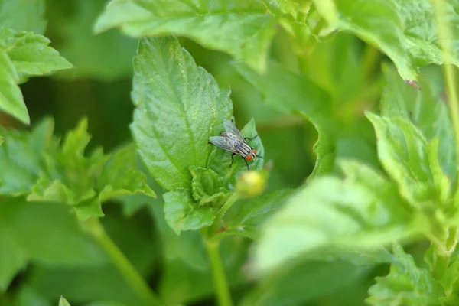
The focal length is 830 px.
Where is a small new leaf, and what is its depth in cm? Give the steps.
Pixel: (174, 111)
Endpoints: (166, 37), (183, 187)
Size in the image = √((183 - 166)² + (187 - 37)²) = 151 px
Physical size ≈ 2.6 cm
Depth = focal length · physical size / size in the image = 830 · 2.6 / 151 = 14.3 cm
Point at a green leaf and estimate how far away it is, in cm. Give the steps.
Pixel: (336, 209)
Endpoints: (257, 245), (398, 197)
Size in the image = √((398 - 257)² + (245 - 197)²) = 149 px
Physical size ≈ 2.0 cm
Depth = focal length · physical size / size in the image = 830 · 2.0 / 149 = 11.1 cm
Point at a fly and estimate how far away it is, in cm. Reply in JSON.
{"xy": [235, 143], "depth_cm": 14.6}
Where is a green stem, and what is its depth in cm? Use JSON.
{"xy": [223, 212], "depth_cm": 14.2}
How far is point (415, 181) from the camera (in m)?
0.132
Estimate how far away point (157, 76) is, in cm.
14.4
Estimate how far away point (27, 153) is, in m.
0.161
